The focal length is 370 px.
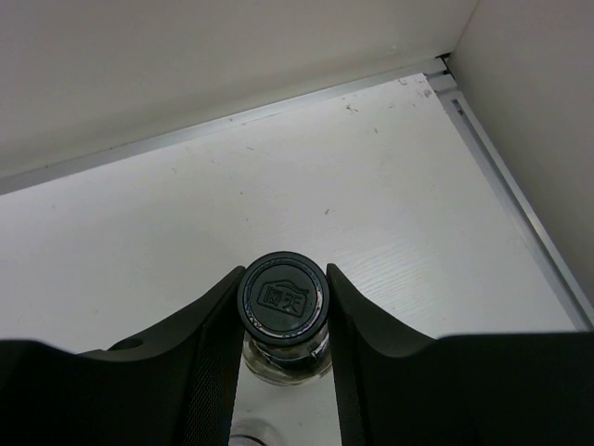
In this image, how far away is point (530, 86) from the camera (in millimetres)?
397

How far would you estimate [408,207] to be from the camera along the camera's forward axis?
0.40 meters

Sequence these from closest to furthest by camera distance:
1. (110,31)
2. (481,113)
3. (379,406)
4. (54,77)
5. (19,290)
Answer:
(379,406) < (110,31) < (54,77) < (19,290) < (481,113)

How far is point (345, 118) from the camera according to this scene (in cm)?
44.3

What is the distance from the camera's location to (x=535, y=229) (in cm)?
40.4

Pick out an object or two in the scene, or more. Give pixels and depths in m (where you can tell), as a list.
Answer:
- tall clear bottle (283, 299)
- metal strip (520, 199): 0.416 m

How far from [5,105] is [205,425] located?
0.40m

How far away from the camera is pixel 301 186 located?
0.41m

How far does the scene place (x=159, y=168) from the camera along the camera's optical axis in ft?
1.36

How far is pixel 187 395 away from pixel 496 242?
398 mm

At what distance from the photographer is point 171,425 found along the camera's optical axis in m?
0.06

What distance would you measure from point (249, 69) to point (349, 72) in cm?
13.6

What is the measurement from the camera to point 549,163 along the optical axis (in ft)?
1.32

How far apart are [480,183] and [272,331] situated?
0.38m

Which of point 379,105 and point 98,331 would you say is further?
point 379,105

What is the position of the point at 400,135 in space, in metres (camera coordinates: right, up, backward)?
(0.122, 0.109, -0.436)

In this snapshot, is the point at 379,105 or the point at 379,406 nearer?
the point at 379,406

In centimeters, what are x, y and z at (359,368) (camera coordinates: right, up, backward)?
(1.1, -2.5, -6.5)
